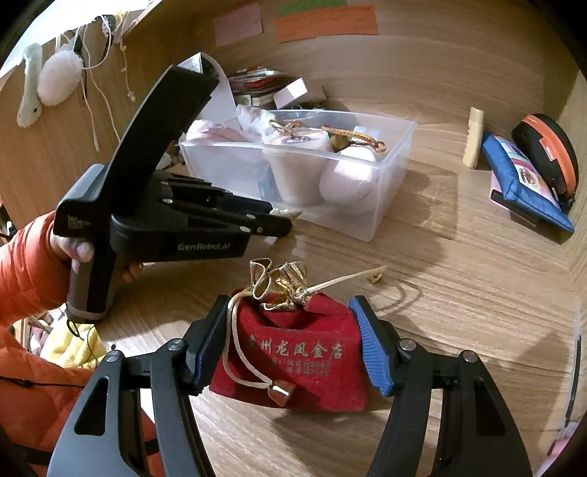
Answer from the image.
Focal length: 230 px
> how far is the spot at pixel 294,269 from the red velvet pouch at 293,360 in real life
approximately 4.5 centimetres
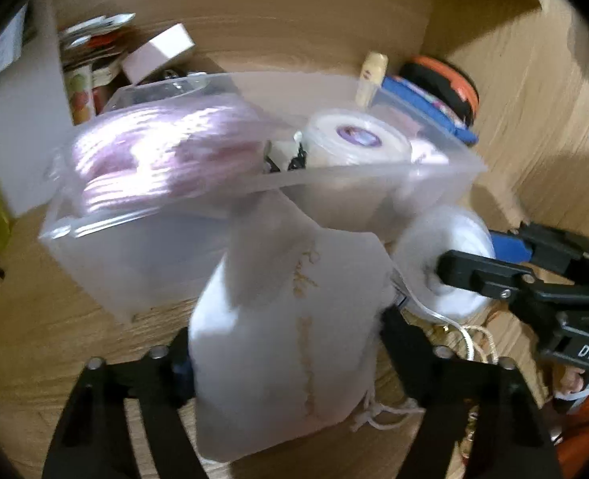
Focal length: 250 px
> how far is the spot at pixel 168,392 from the spot at pixel 483,347 in real life
approximately 18.7 centimetres
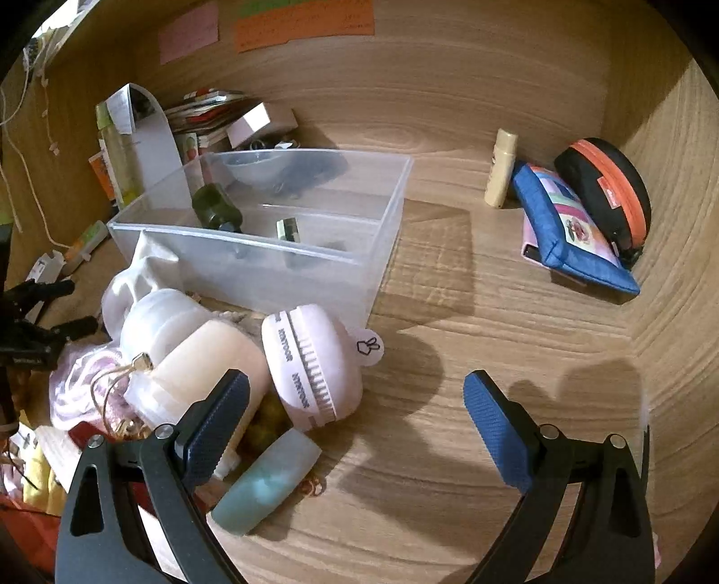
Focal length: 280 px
> how far is the cream jar at 202,360 from the blue pouch at 571,229 in real life
approximately 27.5 centimetres
